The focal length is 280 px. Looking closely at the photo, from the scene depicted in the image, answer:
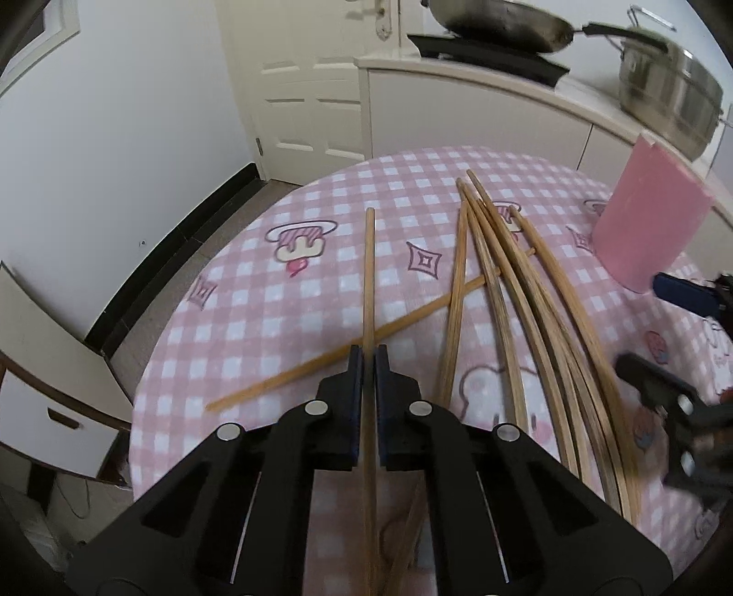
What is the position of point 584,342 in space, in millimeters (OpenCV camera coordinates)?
(133, 36, 135)

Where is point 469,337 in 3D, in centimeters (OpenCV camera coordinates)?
(5.5, 2.9, 14.6)

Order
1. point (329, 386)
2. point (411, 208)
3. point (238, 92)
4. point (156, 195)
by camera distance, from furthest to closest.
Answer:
point (238, 92)
point (156, 195)
point (411, 208)
point (329, 386)

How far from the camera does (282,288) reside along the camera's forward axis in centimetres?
17.2

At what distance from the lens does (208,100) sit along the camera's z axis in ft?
3.316

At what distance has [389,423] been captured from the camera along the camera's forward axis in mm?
74

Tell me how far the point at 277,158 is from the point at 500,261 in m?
1.488

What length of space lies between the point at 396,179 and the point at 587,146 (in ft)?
1.107

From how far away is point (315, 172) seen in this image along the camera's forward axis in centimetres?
133.7

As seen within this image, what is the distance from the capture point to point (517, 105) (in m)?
0.318

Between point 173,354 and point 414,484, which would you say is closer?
point 414,484

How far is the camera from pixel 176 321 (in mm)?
159

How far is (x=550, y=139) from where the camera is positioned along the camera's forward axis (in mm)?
327

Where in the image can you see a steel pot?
[674,92]

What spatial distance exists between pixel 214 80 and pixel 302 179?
0.749m

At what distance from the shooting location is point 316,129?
1.118 metres

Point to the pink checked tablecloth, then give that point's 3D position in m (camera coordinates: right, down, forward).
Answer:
[321, 284], at (-0.029, 0.001, 0.172)

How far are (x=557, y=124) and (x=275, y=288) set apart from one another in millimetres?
437

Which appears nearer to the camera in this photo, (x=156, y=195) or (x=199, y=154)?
(x=156, y=195)

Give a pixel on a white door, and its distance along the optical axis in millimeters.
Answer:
(312, 83), 933 millimeters
